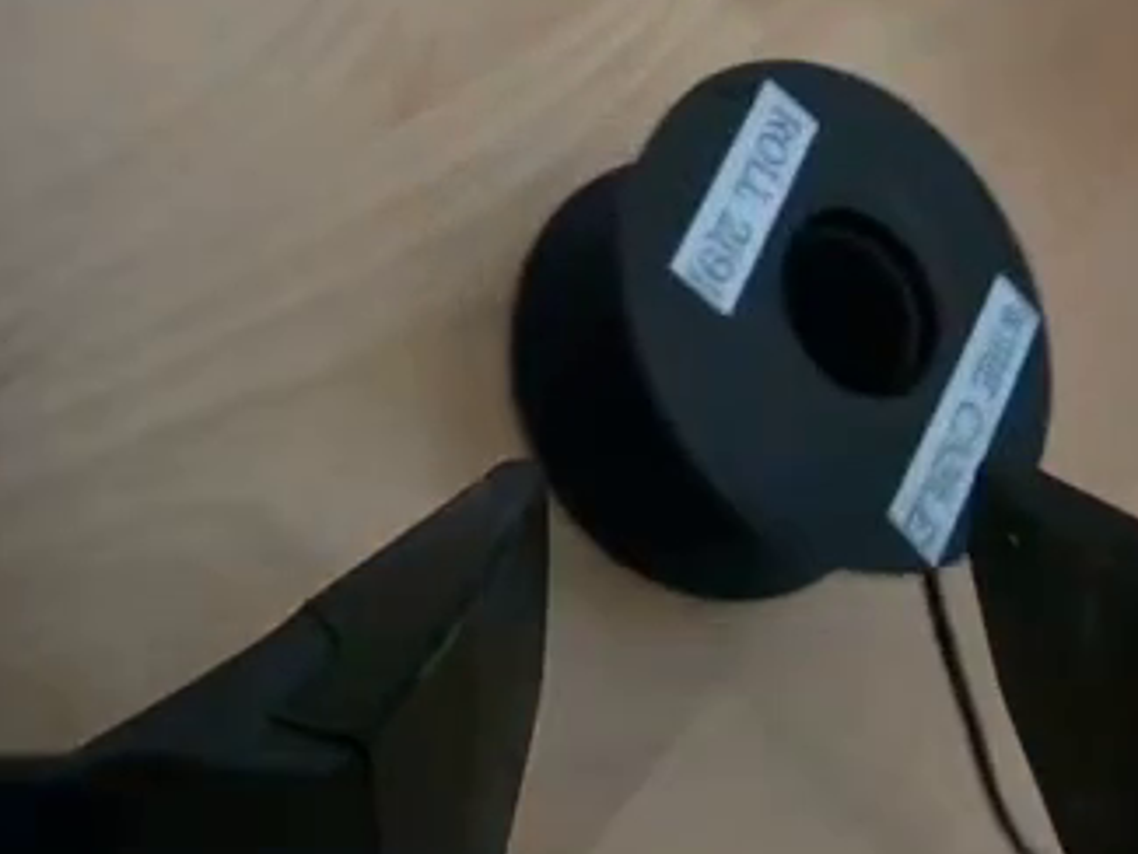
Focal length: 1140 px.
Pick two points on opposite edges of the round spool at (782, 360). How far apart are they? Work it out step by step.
Physical size ~ 7.5 cm
Opposite edges: (588, 534), (981, 185)
Apparent size = sqrt((981 - 588)**2 + (534 - 185)**2) = 526 px
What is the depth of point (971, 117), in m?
0.224
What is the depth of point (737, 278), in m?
0.138
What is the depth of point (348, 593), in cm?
7.5
